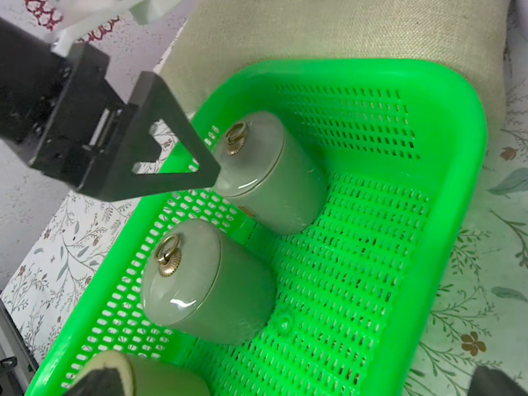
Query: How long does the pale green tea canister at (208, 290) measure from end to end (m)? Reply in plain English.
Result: From one end to the other, the pale green tea canister at (208, 290) is roughly 0.110 m.
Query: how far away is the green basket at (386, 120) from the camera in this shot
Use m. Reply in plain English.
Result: The depth of the green basket at (386, 120) is 0.302 m.
